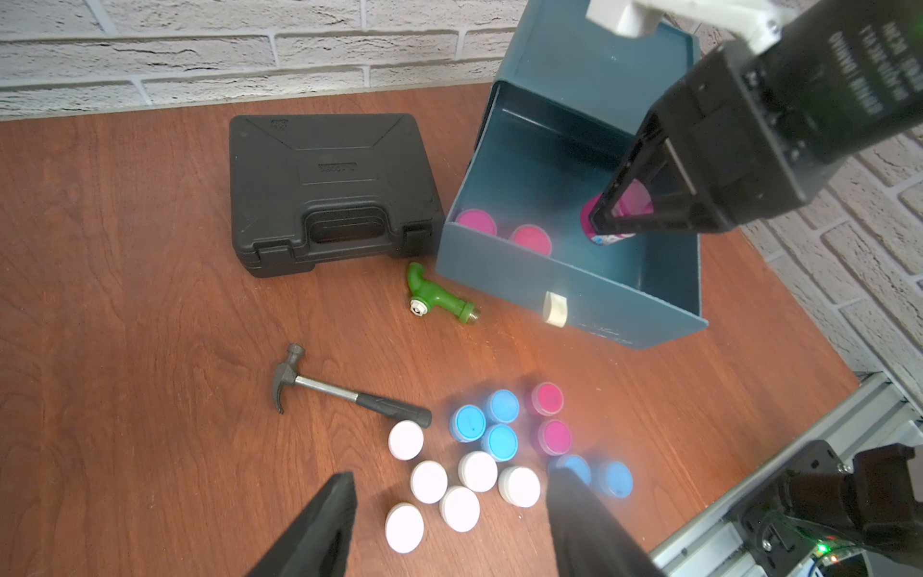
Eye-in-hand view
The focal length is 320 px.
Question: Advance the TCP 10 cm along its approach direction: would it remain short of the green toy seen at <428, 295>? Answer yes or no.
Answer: yes

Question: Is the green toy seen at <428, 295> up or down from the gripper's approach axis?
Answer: down

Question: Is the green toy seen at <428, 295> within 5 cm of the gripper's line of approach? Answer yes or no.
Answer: no

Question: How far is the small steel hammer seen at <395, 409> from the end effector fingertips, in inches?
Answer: 10.5 in

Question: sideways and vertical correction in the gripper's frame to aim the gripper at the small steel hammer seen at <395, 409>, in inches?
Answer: left by 2.5 in, then down by 6.7 in

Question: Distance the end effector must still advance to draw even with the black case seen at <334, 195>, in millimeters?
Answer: 321 mm

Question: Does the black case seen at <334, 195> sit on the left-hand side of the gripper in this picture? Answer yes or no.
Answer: yes

